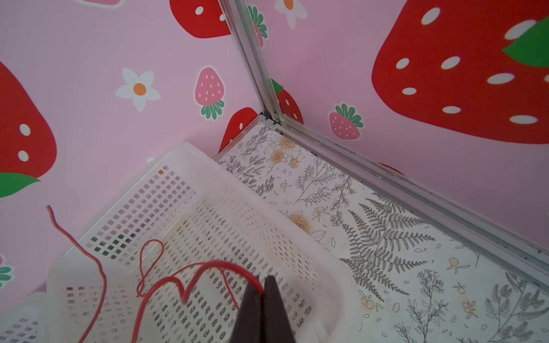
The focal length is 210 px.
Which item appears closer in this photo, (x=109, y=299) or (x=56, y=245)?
(x=109, y=299)

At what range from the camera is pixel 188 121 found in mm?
403

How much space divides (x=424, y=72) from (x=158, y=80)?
369mm

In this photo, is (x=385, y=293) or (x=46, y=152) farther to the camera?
(x=46, y=152)

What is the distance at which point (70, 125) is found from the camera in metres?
0.288

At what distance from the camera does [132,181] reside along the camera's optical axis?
1.077ft

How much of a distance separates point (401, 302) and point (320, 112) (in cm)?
29.4

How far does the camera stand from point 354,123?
35.4 cm

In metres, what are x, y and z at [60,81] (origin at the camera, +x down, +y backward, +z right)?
(-0.113, -0.261, -0.286)

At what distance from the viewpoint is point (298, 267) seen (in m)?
0.252

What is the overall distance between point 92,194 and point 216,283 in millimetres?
263

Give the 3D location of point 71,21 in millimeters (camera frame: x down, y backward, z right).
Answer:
(-176, -245, -254)

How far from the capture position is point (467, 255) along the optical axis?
25.2cm

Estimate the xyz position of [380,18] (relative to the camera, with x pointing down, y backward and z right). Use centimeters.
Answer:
(-14.2, -21.2, 10.5)

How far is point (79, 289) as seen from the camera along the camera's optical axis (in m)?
0.276

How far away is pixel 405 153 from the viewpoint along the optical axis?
0.317 m

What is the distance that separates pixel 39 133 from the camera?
27.0 centimetres

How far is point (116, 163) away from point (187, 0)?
0.278m

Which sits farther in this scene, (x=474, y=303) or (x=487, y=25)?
(x=474, y=303)

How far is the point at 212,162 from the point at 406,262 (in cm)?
27.7

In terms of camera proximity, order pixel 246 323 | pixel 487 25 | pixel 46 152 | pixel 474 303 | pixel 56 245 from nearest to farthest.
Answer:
pixel 246 323, pixel 487 25, pixel 474 303, pixel 46 152, pixel 56 245

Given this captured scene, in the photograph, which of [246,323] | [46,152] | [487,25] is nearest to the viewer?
[246,323]

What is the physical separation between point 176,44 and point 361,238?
0.397 meters
